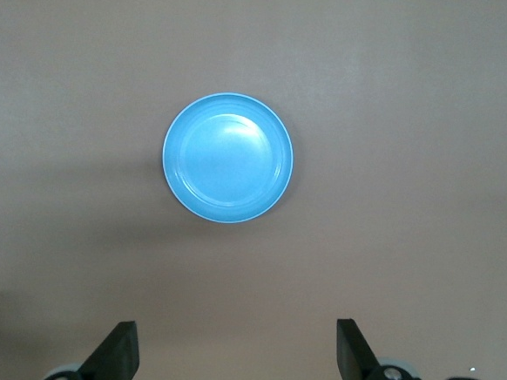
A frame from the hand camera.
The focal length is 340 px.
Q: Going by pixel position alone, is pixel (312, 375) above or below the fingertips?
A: below
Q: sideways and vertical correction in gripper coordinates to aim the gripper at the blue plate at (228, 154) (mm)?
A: 36 left, 90 up
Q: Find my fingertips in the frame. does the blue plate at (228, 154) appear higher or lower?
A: higher
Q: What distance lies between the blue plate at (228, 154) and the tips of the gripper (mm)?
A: 389
